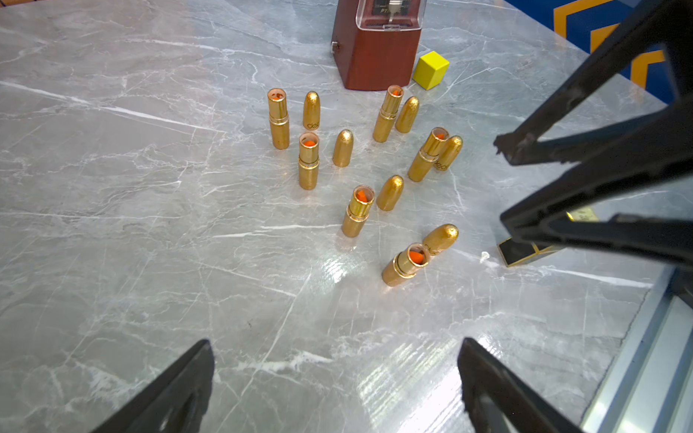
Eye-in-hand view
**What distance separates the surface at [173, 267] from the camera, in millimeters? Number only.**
201

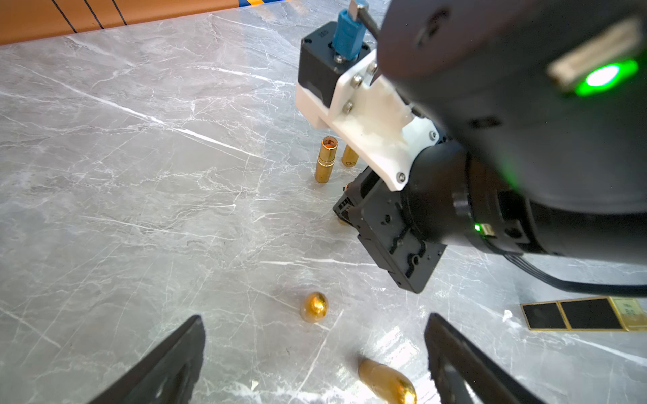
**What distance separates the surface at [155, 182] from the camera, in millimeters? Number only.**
250

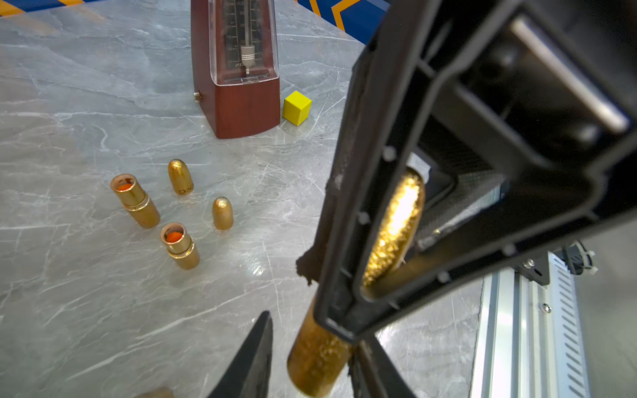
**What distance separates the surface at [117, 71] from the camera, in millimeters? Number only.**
304

